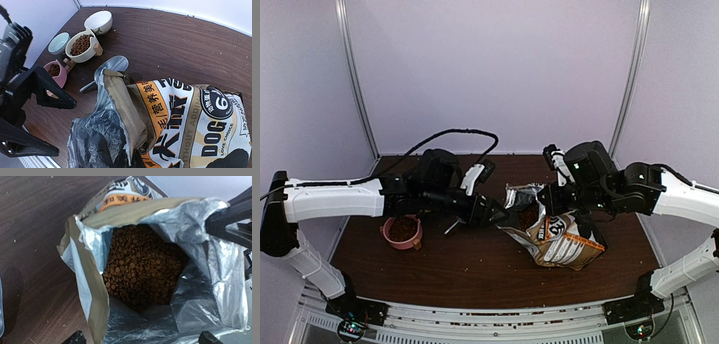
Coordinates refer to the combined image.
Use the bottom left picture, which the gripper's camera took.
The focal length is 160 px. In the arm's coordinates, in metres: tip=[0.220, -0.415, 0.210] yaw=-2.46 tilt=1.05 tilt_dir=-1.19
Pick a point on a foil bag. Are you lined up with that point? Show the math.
Foil bag: at (222, 274)
Spot straight below the gripper: (116, 342)
Offset right in the picture ≈ 0.075 m
Offset up in the picture ≈ 0.058 m
Picture right, in the arm's axes = (cos(yaw), sin(yaw)) = (cos(-2.46), sin(-2.46)) = (-0.777, -0.630)
Picture up, in the arm's axes = (-sin(yaw), cos(yaw)) = (0.630, -0.777)
Move = offset right × picture right + offset up × picture up = 0.075 × (-0.777, -0.630) + 0.058 × (0.630, -0.777) = (-0.022, -0.092) m
Target = tip + move = (0.220, -0.415) + (-0.022, -0.092) = (0.198, -0.507) m
Length of the move = √((-0.022)² + (-0.092)²) = 0.095 m
Lined up (within 0.02 m)? 0.095 ≥ 0.02, so no
